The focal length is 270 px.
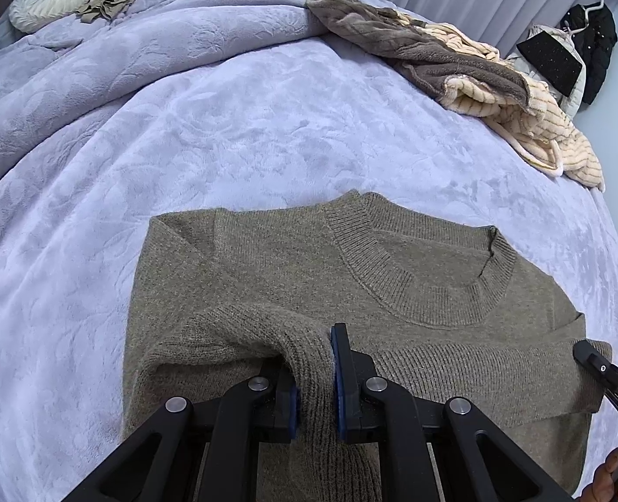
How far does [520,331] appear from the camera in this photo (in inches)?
6.97

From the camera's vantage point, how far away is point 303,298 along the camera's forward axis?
15.9 cm

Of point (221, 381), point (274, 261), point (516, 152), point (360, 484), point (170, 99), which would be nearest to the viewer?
point (360, 484)

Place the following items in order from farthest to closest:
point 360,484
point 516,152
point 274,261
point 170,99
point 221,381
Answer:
point 516,152 > point 170,99 > point 274,261 > point 221,381 > point 360,484

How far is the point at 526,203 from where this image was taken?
241mm

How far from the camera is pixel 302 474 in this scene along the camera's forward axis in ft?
0.232

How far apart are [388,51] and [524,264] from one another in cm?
34.6

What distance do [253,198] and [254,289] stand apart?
66 millimetres

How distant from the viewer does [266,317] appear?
0.329 feet

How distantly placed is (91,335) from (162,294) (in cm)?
6.3

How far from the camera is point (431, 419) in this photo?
62 mm

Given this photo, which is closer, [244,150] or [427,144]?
[244,150]

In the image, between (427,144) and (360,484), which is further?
(427,144)

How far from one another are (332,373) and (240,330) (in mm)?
39

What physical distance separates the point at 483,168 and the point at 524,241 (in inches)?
3.69

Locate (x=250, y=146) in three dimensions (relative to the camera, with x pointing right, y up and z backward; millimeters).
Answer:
(-47, 84, -201)

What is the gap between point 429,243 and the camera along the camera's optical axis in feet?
0.641

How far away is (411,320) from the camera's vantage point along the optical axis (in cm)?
16.8

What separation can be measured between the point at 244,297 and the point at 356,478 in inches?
4.31

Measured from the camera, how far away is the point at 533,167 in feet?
1.040

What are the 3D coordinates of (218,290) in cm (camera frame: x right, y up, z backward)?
(-5.1, -2.2, -14.4)

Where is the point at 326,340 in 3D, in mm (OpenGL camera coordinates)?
(6, -34, -97)
